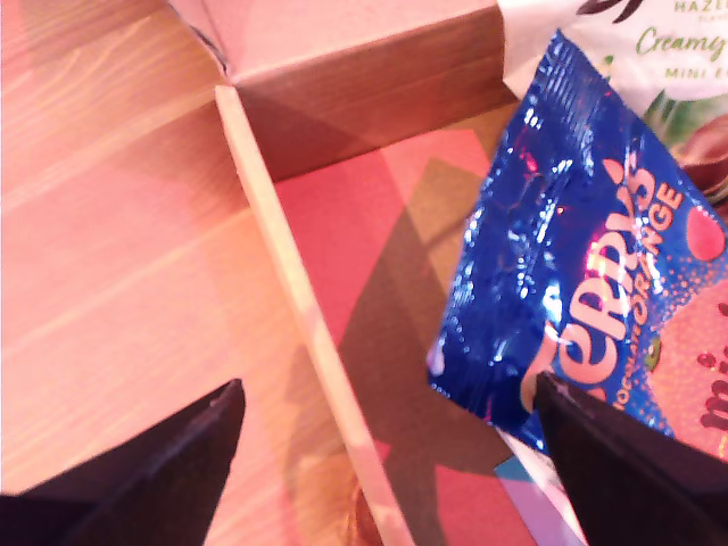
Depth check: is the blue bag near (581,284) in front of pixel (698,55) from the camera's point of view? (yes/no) Yes
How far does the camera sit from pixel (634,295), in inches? 5.6 inches
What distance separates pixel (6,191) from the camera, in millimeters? 185 millimeters
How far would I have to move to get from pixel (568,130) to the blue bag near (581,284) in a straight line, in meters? 0.046 meters
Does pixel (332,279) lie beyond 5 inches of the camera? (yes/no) Yes
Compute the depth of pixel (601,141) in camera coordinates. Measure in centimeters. 15.1 centimeters
